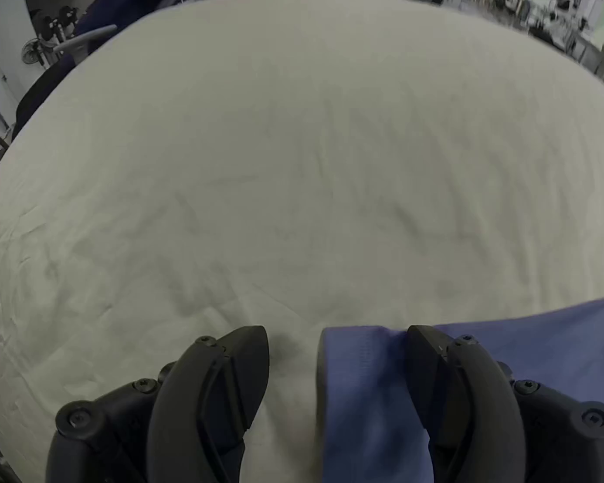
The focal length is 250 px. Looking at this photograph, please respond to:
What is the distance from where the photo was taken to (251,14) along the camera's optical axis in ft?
1.14

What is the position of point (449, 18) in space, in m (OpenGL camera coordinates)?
(0.328, 0.523, -0.341)

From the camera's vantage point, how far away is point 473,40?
28.4cm

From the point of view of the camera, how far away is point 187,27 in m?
0.36

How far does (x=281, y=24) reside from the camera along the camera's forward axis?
11.97 inches

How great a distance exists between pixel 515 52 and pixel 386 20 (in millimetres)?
312

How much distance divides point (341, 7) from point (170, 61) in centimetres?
35.9

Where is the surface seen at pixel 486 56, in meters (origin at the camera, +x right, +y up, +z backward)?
(0.301, 0.311, -0.252)

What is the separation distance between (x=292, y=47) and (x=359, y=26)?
0.14m

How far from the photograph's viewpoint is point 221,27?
0.33m

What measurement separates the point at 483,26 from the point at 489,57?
0.983 feet

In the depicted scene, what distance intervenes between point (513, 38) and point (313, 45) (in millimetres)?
622

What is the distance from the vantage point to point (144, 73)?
0.27 metres

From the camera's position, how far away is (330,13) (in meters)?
0.33

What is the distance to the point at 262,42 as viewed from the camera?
0.886ft

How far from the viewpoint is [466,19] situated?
1.156 ft

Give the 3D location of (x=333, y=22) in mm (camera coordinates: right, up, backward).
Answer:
(39, 363, -300)
